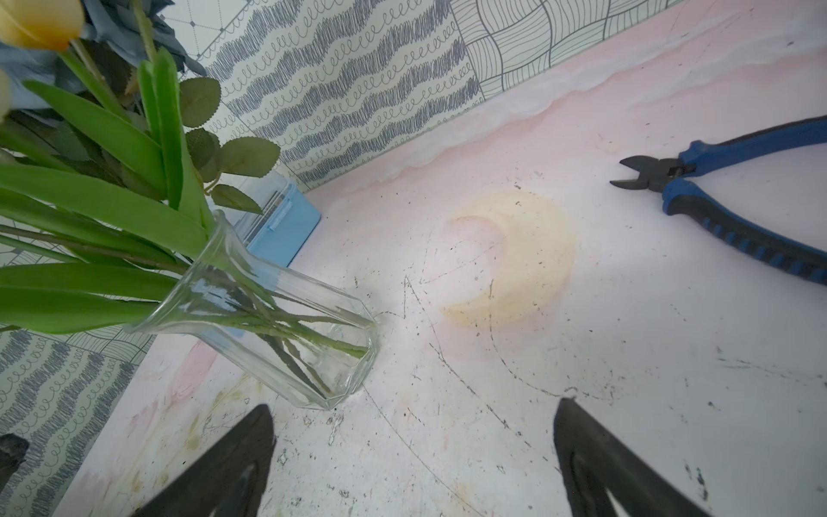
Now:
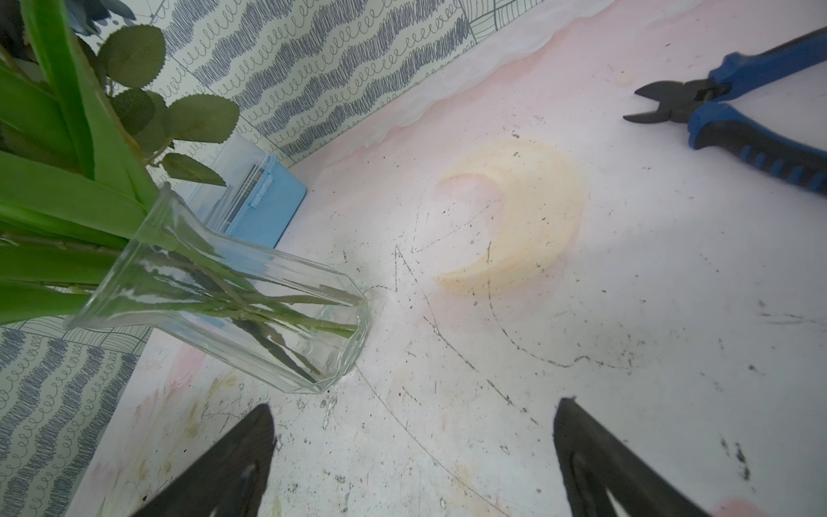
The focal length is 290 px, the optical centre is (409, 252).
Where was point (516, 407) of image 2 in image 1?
[512, 431]
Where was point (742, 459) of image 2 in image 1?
[702, 482]
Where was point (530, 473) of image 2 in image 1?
[522, 491]
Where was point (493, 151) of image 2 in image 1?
[497, 198]
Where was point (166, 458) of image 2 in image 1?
[163, 470]
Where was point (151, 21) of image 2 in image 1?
[197, 59]
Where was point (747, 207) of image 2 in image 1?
[708, 267]
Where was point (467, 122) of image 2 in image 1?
[474, 169]
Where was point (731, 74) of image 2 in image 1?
[696, 157]
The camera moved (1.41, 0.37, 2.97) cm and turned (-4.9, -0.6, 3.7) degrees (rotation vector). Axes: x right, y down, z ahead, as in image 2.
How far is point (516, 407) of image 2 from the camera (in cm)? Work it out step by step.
Same point in image 1: (512, 431)
Lens distortion: small, but non-square pixels can throw off triangulation
Depth ~ 18.0 cm
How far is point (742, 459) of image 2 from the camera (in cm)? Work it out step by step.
Same point in image 1: (702, 482)
Lens distortion: small, but non-square pixels can throw off triangulation
Depth ~ 12.4 cm
